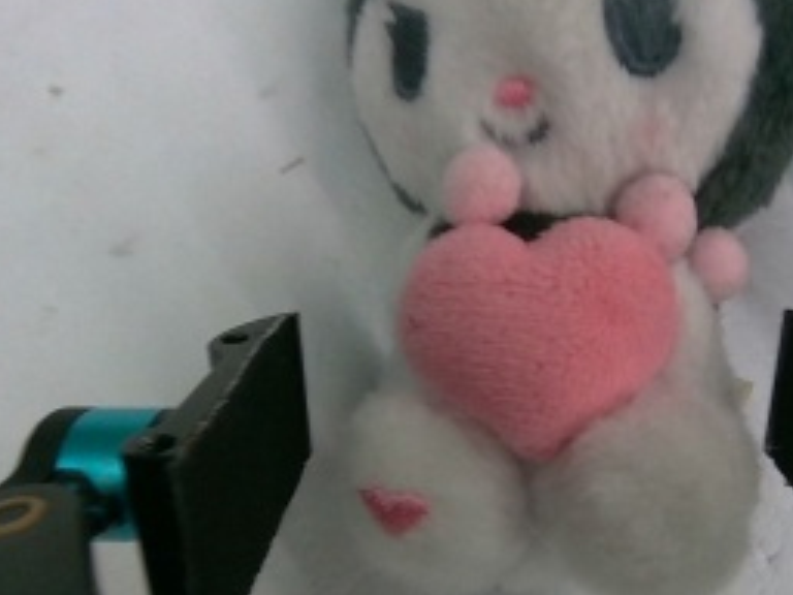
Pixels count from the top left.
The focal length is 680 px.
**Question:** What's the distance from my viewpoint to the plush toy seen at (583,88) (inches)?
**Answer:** ~2.9 in.

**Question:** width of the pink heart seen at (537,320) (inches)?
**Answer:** ~1.0 in.

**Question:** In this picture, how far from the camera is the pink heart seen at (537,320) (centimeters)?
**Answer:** ~6.7 cm.

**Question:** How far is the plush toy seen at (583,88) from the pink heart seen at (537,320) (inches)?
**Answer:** ~1.0 in.

